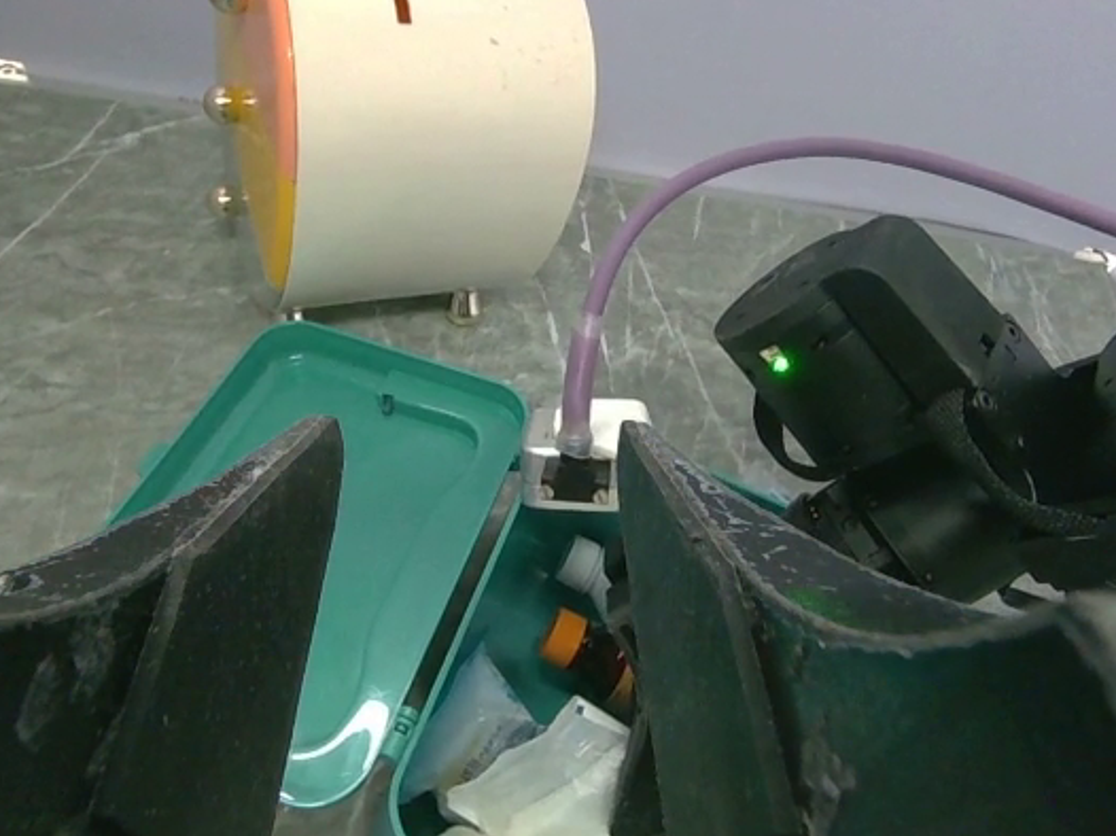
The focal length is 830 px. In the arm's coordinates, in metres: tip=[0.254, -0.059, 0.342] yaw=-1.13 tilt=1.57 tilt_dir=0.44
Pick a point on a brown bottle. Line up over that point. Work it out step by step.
Brown bottle: pixel (582, 650)
Spot straight below the gripper: (368, 748)
Gap right in the image: about 0.115 m
Gap up in the image: about 0.076 m
Image right, in the arm's axes = (cos(yaw), sin(yaw)) = (cos(-1.13), sin(-1.13)) = (0.427, -0.904)
Image up, in the arm's axes = (-sin(yaw), cos(yaw)) = (0.904, 0.427)
Move = gap right * image right + gap up * image up = 0.115 * (0.427, -0.904) + 0.076 * (0.904, 0.427) = (0.118, -0.072) m
Target = tip + move = (0.254, -0.059) + (0.118, -0.072) = (0.372, -0.131) m
Length of the move = sqrt(0.118^2 + (-0.072)^2) = 0.138 m
Lined up before the move (within 0.02 m)? 0.138 >= 0.02, so no
